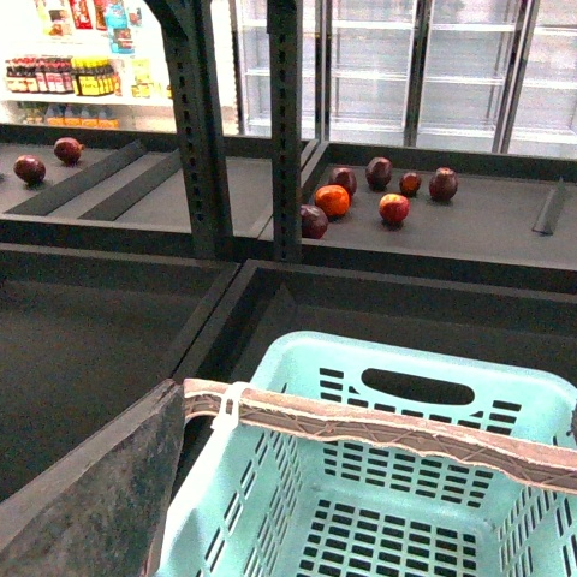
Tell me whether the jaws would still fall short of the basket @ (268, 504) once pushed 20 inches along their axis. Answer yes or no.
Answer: no
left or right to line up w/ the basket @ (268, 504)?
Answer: left
